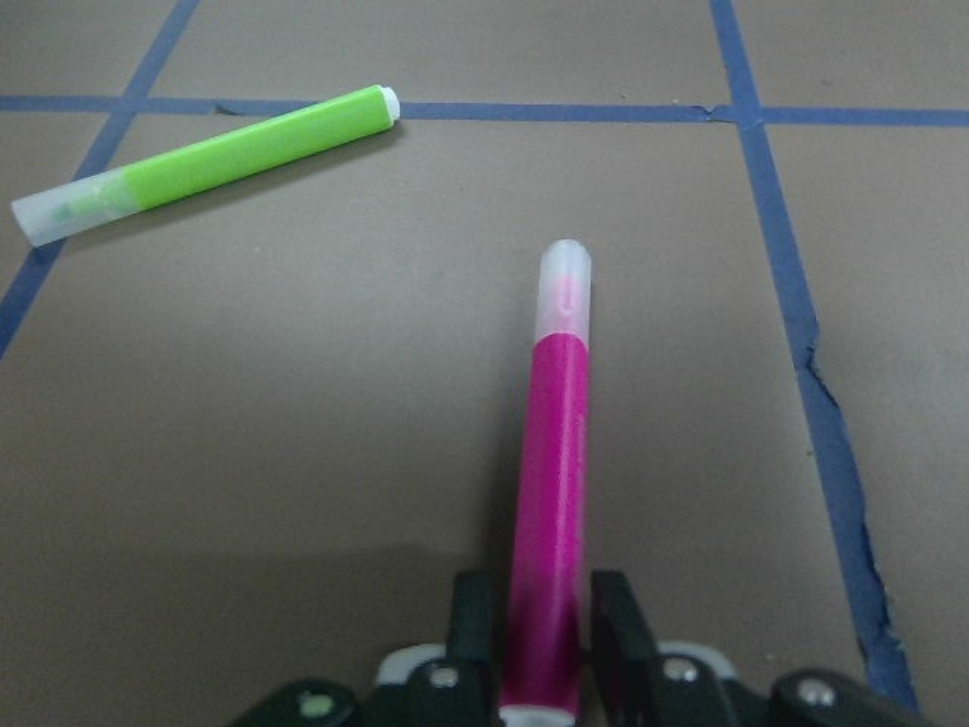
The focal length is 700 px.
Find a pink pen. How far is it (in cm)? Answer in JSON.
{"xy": [539, 680], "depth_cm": 14.0}
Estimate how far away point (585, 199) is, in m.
0.240
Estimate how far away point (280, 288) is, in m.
0.221
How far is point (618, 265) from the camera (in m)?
0.222
